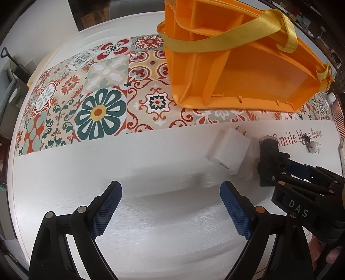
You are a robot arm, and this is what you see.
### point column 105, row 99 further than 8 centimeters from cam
Yes

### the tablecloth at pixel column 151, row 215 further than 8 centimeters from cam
Yes

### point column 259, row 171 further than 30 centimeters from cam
No

